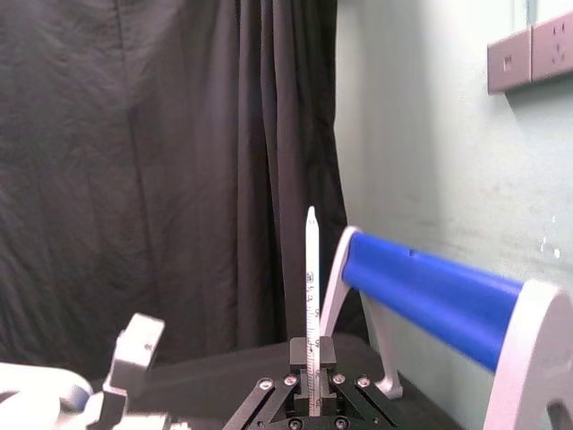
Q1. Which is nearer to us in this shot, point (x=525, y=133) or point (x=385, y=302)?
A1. Point (x=385, y=302)

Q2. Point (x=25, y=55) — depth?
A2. ~112.9 cm

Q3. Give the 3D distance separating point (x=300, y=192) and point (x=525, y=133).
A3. ~48.6 cm

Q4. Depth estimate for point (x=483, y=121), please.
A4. ~71.0 cm

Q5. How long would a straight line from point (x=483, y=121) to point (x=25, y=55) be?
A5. ~135.7 cm

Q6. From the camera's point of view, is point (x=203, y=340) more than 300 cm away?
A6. No

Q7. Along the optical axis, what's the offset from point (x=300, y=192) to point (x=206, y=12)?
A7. ~18.6 cm

